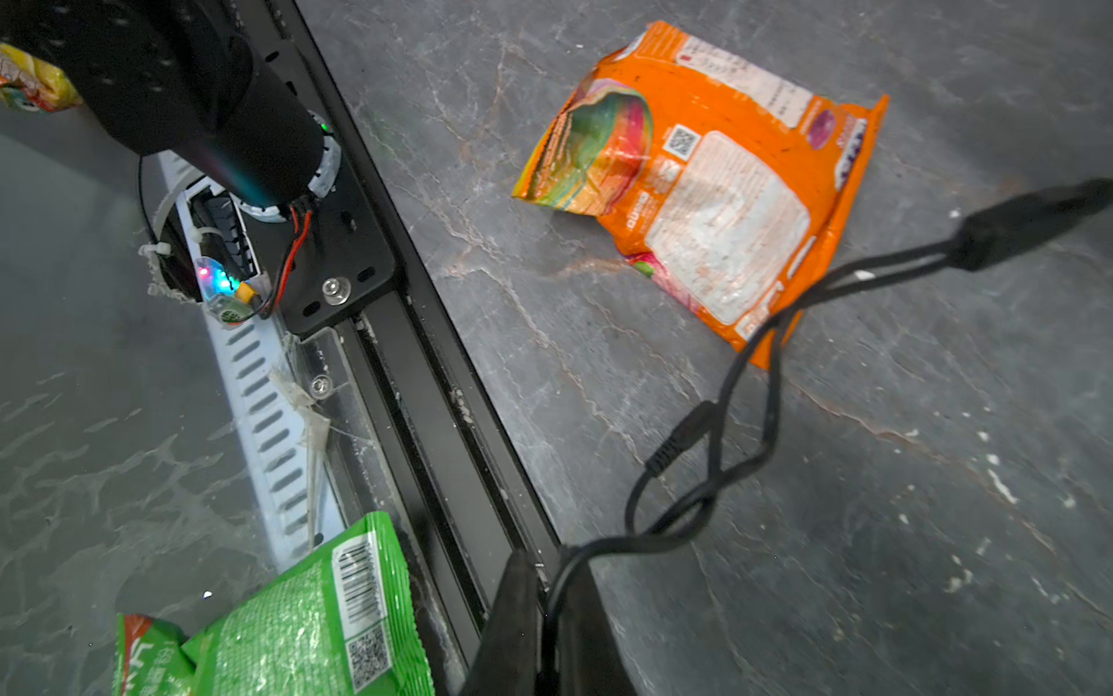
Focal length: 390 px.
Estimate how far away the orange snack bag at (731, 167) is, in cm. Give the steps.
Real size ≈ 13.6 cm
Edge pixels: (592, 71), (837, 241)
Size in the image = √((837 − 592)² + (241 − 71)²) = 298 px
Depth = focal length × real size / size in the image = 390 × 13.6 / 298 = 17.8 cm
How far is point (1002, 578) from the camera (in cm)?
15.5
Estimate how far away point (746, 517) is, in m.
0.172
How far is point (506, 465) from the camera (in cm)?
19.2
